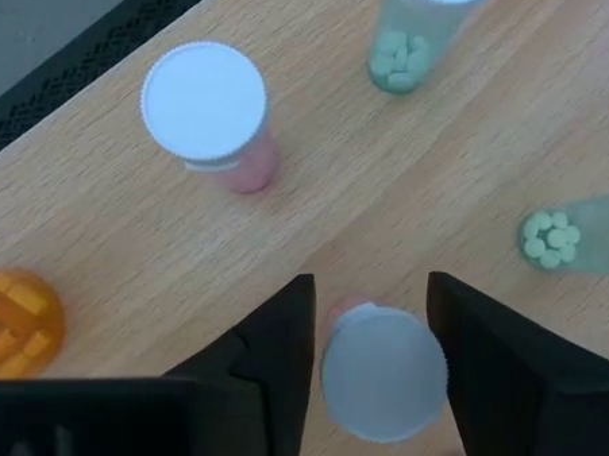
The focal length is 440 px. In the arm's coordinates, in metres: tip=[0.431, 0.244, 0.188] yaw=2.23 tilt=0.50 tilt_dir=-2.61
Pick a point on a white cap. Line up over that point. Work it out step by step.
White cap: at (384, 375)
Where the gripper would land: (371, 293)
Error right in the picture ≈ -0.001 m
Error up in the picture ≈ -0.016 m
Picture right, in the arm's axes = (cos(yaw), sin(yaw)) = (cos(2.23), sin(2.23)) = (-0.612, 0.790)
Picture up, in the arm's axes = (-sin(yaw), cos(yaw)) = (-0.790, -0.612)
Move = error right × picture right + error up × picture up = -0.001 × (-0.612, 0.790) + (-0.016) × (-0.790, -0.612) = (0.013, 0.009) m
Goal = tip + move = (0.431, 0.244) + (0.013, 0.009) = (0.444, 0.253) m
Distance to move = √(0.013² + 0.009²) = 0.016 m
Lined up to begin with (within 0.02 m)? 0.016 < 0.02, so yes
